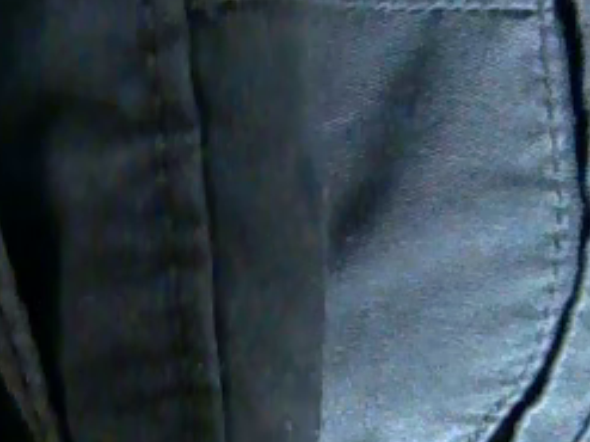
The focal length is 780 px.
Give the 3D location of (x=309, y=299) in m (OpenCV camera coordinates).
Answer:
(0.002, 0.012, 0.120)

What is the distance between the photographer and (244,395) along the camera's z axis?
0.371 feet

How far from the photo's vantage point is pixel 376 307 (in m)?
0.13

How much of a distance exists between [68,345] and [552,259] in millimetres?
85

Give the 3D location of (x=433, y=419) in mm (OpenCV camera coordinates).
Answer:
(23, 35, 144)

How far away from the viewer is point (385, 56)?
119 mm

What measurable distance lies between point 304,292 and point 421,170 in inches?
1.07

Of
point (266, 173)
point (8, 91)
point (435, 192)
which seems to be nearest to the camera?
point (8, 91)

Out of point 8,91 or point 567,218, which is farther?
point 567,218

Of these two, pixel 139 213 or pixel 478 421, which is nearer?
pixel 139 213

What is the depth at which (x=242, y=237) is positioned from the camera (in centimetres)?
10.7

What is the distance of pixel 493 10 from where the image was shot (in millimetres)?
123

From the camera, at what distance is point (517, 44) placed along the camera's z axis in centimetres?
12.6

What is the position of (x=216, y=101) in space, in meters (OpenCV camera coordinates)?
(-0.010, -0.015, 0.100)

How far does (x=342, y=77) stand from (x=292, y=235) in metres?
0.02

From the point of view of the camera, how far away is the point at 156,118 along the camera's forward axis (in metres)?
0.09

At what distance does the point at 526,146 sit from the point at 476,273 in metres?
0.02

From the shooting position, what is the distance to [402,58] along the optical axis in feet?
0.40

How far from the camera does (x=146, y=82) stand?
9.3 cm

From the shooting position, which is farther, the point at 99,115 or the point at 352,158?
the point at 352,158

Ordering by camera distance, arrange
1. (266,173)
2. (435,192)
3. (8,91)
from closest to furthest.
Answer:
(8,91) → (266,173) → (435,192)

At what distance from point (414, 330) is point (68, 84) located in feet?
0.24

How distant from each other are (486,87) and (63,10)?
0.07 metres
